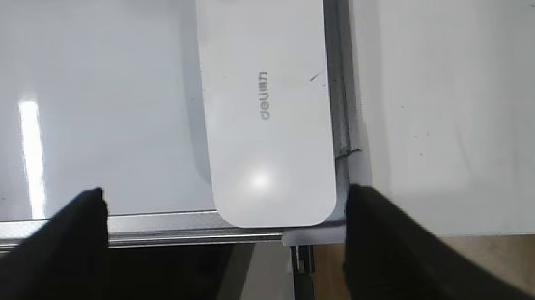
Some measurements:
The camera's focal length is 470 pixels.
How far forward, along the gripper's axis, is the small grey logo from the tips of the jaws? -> 138 millimetres.
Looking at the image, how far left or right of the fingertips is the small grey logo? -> Right by 24 millimetres.
